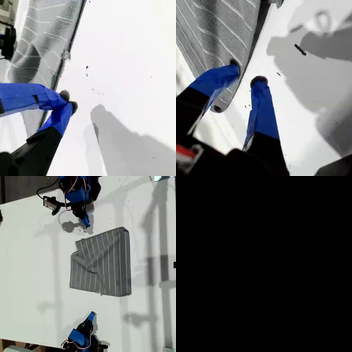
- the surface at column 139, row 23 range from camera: 12.4 cm
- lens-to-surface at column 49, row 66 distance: 24.2 cm
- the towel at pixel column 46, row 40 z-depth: 25.1 cm
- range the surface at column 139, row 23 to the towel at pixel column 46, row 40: 16.4 cm
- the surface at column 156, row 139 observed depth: 10.1 cm
